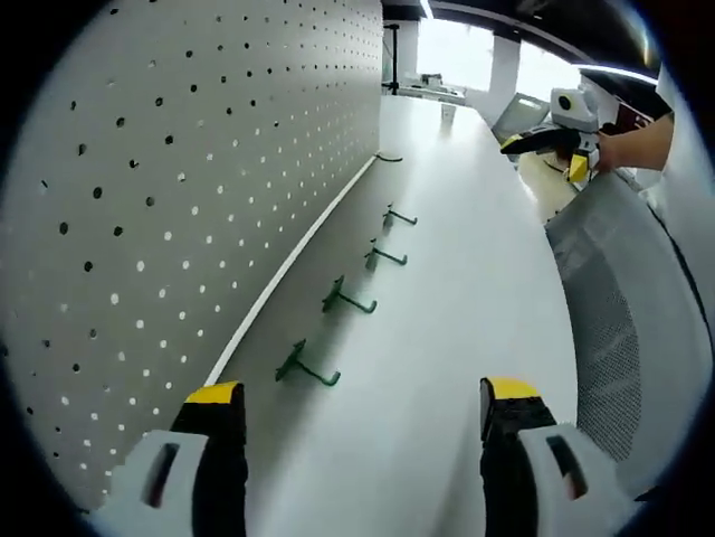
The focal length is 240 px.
estimated depth of the white desk at (447, 335): 20.6 cm
pixel (266, 385) camera distance: 17.4 cm
camera depth of pixel (228, 103): 11.2 cm
closer one (pixel (294, 431), pixel (411, 347)): pixel (294, 431)
